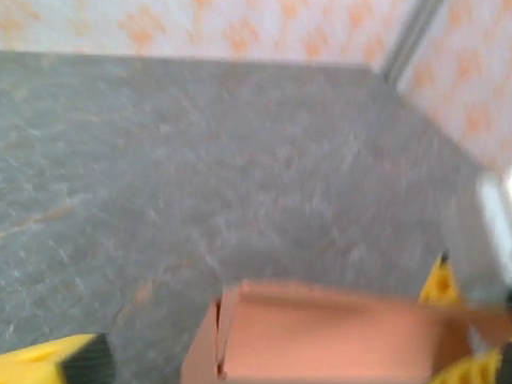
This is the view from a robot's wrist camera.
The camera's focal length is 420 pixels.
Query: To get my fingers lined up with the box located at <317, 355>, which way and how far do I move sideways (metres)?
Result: 0.006 m to the right, more or less.
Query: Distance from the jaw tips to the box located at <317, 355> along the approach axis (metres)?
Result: 0.083 m.
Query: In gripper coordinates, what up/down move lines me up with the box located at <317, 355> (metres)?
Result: Go 0.085 m down.
